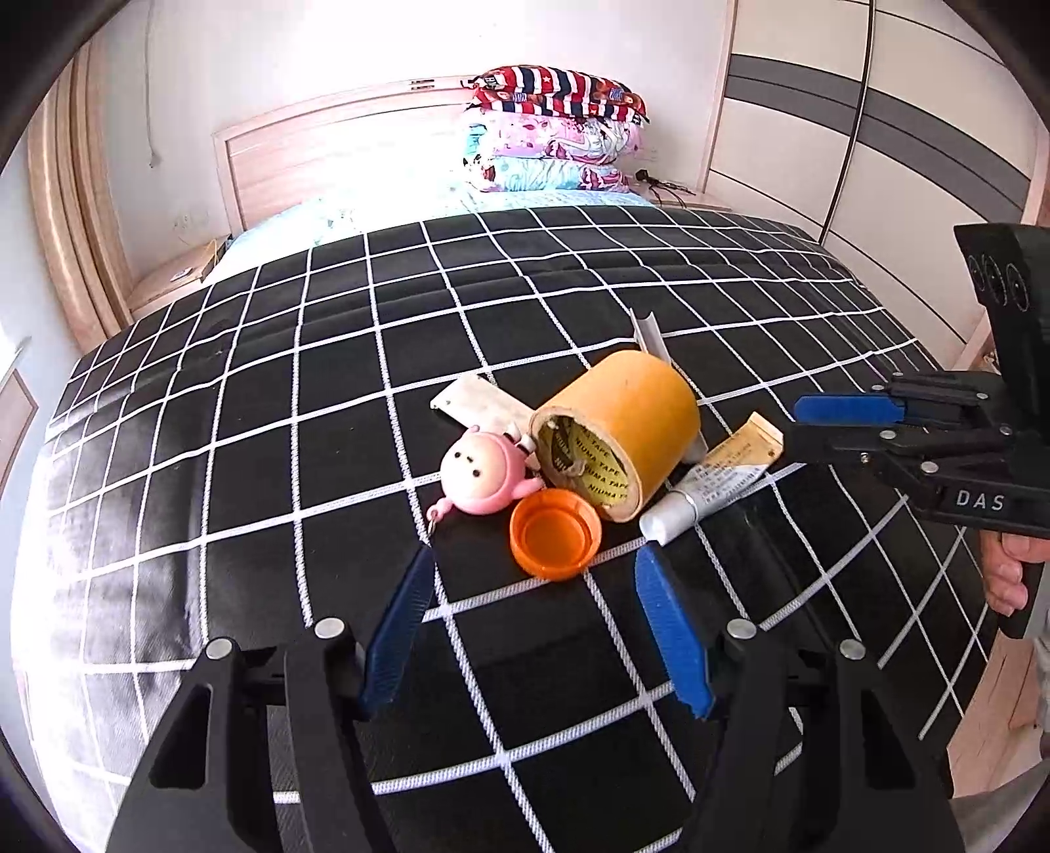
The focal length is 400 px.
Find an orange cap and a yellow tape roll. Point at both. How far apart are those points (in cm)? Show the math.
Orange cap: pixel (555, 535), depth ≈ 13.1 cm
Yellow tape roll: pixel (617, 437), depth ≈ 11.3 cm
Gap across the image ≈ 3.6 cm
Depth gap = 13.1 − 11.3 = 1.8 cm
Straight-line distance = √(gap across the image² + depth gap²) = √(3.6² + 1.8²) = 4.0 cm
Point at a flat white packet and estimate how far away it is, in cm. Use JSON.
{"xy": [483, 407], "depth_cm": 16.6}
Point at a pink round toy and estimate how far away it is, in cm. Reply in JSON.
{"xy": [483, 473], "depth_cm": 12.9}
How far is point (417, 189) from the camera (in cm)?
121.3
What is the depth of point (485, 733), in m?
0.097
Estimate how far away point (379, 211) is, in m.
1.082
